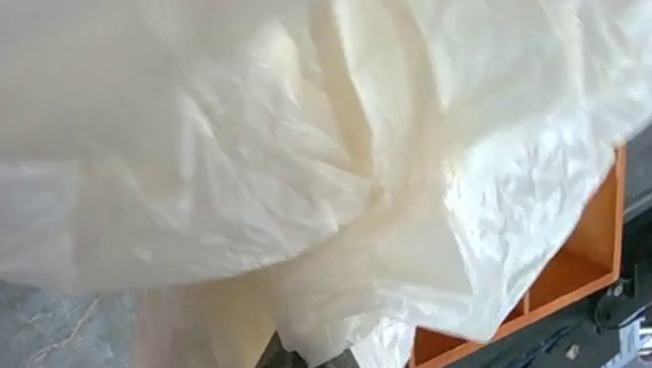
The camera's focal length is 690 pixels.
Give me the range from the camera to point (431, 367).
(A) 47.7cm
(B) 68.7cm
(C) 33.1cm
C
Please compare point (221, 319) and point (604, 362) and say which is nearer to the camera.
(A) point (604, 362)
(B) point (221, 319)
B
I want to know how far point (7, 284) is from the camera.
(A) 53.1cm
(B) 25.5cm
B
